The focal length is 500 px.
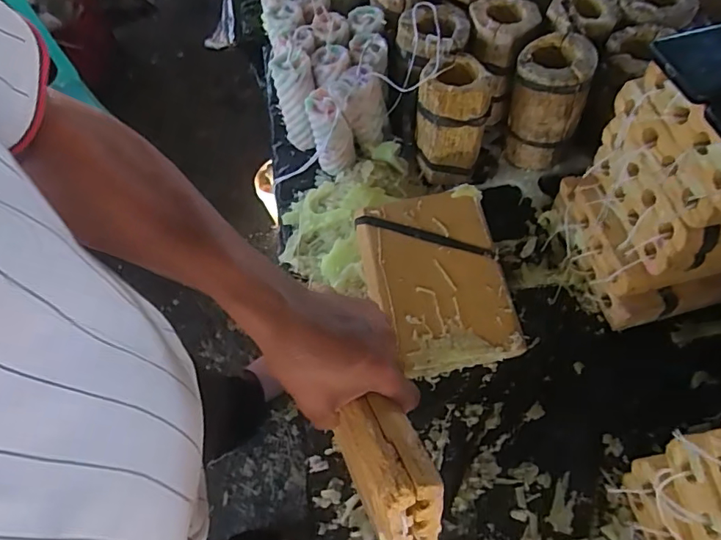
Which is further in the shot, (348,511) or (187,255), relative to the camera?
(348,511)

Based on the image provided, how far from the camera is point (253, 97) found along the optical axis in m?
2.02

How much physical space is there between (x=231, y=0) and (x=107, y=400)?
965 millimetres

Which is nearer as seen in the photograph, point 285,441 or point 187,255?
point 187,255

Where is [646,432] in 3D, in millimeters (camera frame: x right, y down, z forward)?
(321, 182, 564)

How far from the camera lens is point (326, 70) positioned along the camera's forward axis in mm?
677

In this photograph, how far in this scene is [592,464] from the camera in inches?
21.72

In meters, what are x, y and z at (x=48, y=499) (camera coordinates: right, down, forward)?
(-0.143, 0.105, 0.230)

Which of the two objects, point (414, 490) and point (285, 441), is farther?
point (285, 441)

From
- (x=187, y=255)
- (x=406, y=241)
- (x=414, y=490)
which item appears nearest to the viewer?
(x=414, y=490)

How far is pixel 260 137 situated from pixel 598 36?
1.62 meters

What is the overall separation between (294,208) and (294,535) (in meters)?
0.88

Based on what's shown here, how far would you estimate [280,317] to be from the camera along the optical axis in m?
0.36

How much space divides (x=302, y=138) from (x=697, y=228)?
0.53 meters

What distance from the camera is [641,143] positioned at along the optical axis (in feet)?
1.65

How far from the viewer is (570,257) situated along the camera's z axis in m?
0.65

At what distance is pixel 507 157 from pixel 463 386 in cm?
35.5

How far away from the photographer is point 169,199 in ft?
1.21

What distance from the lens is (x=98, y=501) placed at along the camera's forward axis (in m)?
0.25

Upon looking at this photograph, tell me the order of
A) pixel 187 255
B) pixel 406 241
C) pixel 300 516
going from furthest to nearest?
pixel 300 516 → pixel 406 241 → pixel 187 255

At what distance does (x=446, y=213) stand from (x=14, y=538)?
0.52 metres

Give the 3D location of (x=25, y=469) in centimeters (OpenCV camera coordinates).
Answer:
(-14.9, 8.9, 22.4)

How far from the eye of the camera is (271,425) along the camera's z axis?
134.6cm
